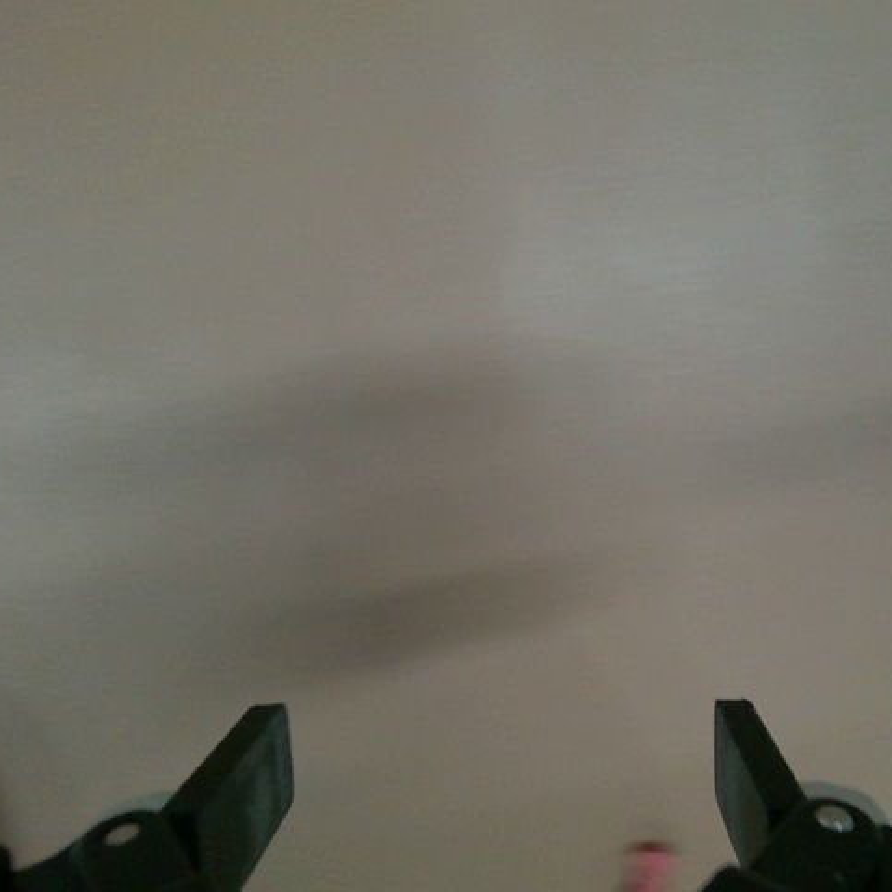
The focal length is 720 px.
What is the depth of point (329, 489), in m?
0.308
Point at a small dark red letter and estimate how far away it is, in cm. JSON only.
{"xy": [651, 863], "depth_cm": 34.4}
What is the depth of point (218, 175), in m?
0.286
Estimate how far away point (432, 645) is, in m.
0.322
